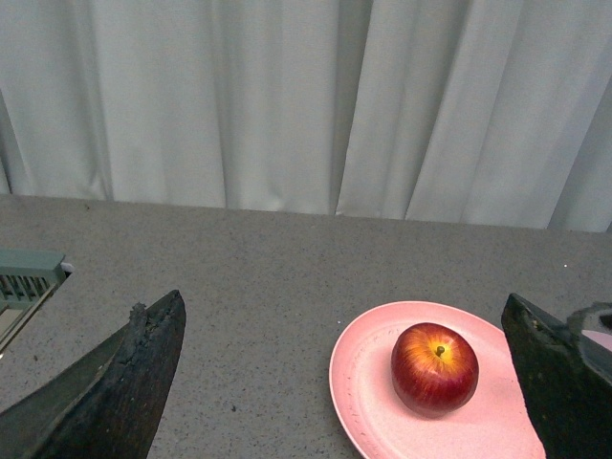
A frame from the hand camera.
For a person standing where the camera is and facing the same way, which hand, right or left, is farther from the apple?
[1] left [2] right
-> 1
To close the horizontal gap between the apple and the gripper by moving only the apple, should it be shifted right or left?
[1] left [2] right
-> 1
